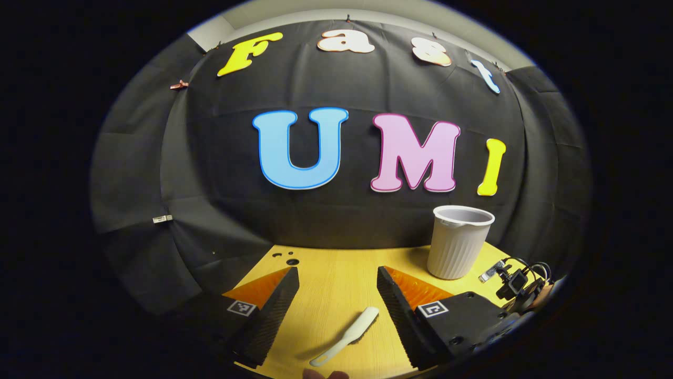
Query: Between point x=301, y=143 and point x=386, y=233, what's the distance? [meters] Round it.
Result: 0.49 meters
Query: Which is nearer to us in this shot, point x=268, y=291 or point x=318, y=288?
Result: point x=268, y=291
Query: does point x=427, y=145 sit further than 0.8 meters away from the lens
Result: no
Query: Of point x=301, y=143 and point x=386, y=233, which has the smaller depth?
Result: point x=301, y=143
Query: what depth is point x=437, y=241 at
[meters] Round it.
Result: 0.46 meters
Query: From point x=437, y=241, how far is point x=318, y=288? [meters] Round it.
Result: 0.43 meters
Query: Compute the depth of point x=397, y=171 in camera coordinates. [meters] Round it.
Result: 0.54 meters
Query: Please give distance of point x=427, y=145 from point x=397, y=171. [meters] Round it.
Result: 0.16 meters
